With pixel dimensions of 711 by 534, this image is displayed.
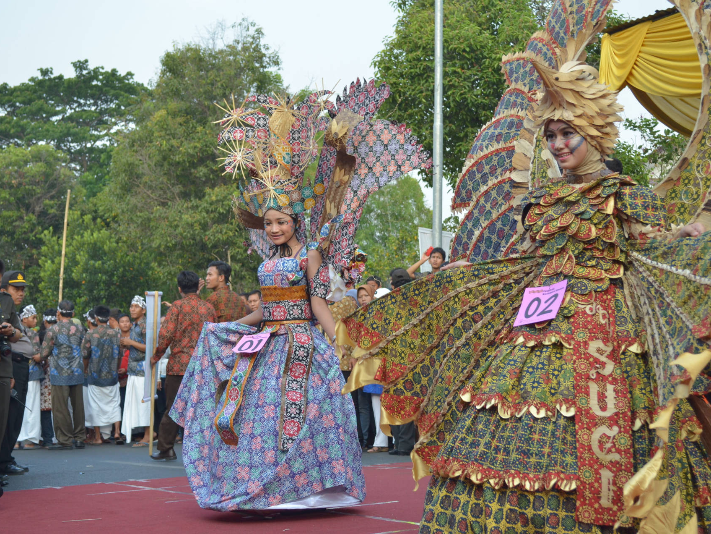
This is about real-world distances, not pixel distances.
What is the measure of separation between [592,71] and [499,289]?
1.03 m

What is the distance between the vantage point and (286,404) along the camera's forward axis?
16.4 feet

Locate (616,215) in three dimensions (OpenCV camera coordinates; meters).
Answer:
(1.08, -0.21, 3.48)

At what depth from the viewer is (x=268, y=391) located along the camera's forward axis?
16.6 feet

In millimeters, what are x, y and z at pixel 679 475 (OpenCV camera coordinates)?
(1164, 749, 2997)

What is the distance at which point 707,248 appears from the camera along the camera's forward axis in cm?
288

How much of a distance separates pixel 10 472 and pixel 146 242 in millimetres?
17875

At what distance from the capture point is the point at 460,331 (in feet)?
12.3

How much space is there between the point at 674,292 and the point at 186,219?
790 inches

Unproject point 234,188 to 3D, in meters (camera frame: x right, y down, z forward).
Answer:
(-3.19, -2.07, 22.25)

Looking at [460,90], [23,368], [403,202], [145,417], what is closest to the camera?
[23,368]

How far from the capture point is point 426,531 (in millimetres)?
3229

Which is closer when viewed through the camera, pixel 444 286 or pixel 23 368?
pixel 444 286

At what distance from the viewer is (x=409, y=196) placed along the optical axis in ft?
168

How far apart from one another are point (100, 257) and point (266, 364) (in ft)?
84.6

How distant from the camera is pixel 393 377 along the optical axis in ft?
12.5

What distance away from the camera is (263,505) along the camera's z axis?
484 cm

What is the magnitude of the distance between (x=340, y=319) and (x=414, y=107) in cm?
1293

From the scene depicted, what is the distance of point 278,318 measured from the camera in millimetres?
5234

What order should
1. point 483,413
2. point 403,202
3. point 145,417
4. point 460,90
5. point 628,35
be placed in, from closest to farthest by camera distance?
point 483,413 < point 628,35 < point 145,417 < point 460,90 < point 403,202

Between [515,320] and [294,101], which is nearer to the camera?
[515,320]

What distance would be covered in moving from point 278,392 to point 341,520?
0.82 meters

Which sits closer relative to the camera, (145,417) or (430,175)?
(145,417)
